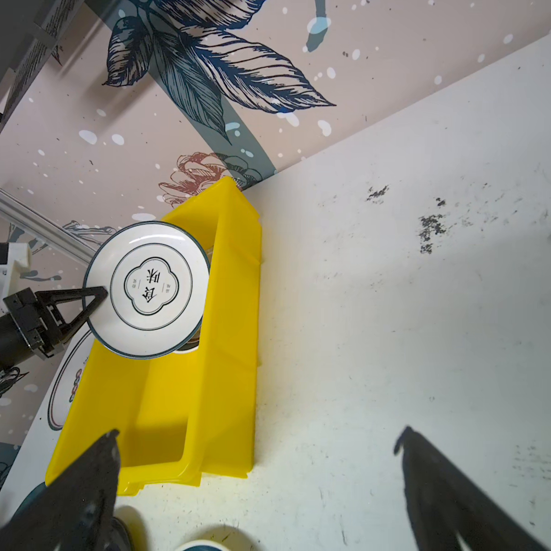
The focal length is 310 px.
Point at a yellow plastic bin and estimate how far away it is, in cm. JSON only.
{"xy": [178, 402], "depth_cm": 42.0}
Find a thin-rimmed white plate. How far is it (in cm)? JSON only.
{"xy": [150, 267], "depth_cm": 45.2}
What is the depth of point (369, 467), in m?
0.253
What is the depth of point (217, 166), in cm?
61.0
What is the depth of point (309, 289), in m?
0.383
